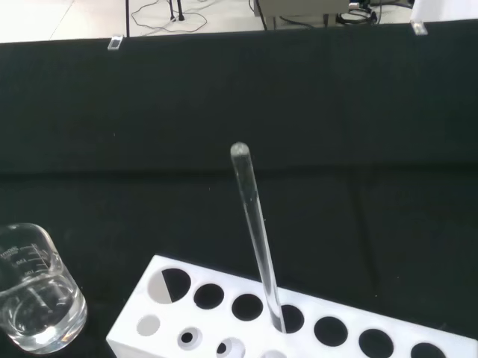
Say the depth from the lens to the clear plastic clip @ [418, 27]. 29.5 inches
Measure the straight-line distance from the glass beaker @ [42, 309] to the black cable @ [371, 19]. 89.7 inches
